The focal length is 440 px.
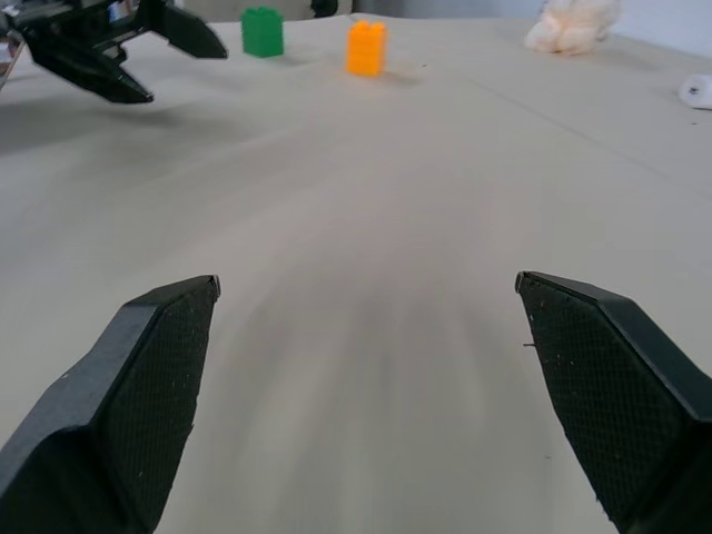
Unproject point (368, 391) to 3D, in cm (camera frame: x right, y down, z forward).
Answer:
(0.6, 4.1, 14.2)

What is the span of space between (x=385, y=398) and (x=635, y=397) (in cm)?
8.5

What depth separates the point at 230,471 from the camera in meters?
0.117

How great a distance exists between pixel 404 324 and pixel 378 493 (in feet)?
0.209

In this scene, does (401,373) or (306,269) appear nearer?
(401,373)

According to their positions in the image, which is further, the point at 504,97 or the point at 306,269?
the point at 504,97

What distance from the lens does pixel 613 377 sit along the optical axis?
6.8 centimetres

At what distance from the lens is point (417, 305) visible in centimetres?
17.3

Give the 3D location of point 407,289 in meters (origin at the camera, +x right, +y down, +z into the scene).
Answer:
(0.024, 0.010, 0.181)

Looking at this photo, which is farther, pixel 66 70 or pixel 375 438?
pixel 66 70

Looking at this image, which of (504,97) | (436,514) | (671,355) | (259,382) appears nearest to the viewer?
(671,355)

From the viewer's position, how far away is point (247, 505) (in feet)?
0.360

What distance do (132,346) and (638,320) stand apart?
79mm

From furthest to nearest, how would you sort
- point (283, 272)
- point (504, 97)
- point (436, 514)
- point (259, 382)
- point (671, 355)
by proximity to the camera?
1. point (504, 97)
2. point (283, 272)
3. point (259, 382)
4. point (436, 514)
5. point (671, 355)

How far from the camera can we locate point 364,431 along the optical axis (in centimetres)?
13.1

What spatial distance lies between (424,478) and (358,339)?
54 millimetres

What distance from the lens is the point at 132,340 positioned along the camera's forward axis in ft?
0.218

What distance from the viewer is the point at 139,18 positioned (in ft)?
1.003

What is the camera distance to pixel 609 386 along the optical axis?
0.069 metres

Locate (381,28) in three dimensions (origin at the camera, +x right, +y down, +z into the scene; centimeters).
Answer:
(2.9, -21.9, 40.3)

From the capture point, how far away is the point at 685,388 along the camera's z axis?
5.9 centimetres

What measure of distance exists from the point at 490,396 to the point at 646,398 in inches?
3.19

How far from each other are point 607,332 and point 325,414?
0.289 feet
